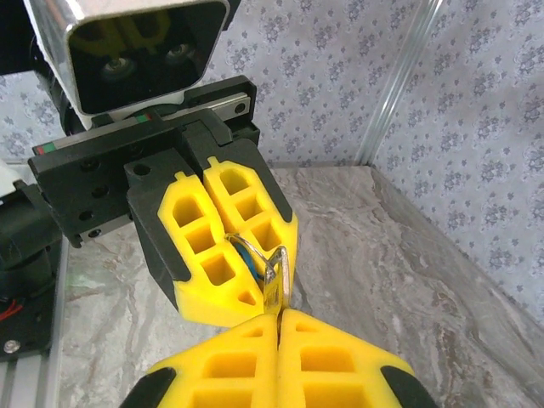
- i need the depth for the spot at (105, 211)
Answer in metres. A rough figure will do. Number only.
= 0.14
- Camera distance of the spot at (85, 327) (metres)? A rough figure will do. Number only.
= 0.40
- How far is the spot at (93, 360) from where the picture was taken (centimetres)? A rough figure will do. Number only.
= 38
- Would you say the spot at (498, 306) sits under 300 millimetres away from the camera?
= Nope.
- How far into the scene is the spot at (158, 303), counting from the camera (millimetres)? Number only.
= 451
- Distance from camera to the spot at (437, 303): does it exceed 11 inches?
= Yep.
